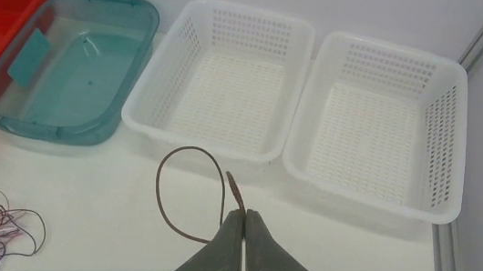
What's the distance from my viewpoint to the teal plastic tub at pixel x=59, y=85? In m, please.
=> Close to 0.73 m.
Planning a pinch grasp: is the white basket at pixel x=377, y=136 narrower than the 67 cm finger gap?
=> Yes.
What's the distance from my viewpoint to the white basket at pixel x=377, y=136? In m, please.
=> Depth: 0.71 m.
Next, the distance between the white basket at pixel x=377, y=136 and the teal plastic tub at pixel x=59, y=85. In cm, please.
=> Around 66 cm, point to point.
